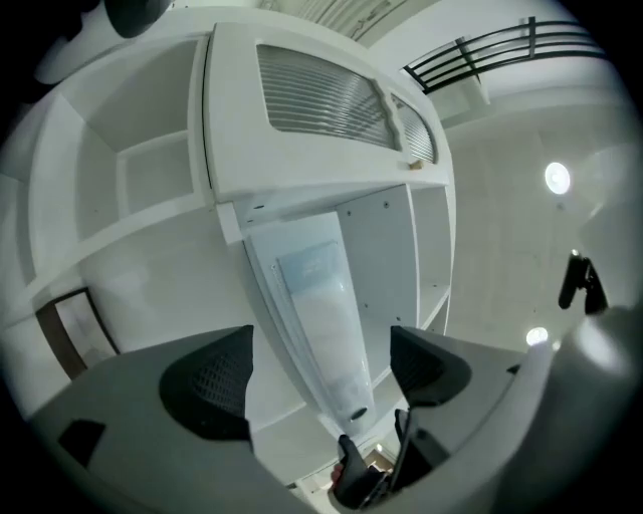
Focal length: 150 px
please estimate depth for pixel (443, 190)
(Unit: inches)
About 16.4 inches.

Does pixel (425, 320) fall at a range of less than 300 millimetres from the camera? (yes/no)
no

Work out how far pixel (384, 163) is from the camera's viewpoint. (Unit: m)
It's roughly 0.204 metres from the lens.

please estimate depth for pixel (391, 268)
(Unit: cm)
That's 35.9 centimetres.

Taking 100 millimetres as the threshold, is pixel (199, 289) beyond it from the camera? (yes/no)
yes

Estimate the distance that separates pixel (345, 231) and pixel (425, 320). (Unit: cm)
It comes to 36.4 centimetres.

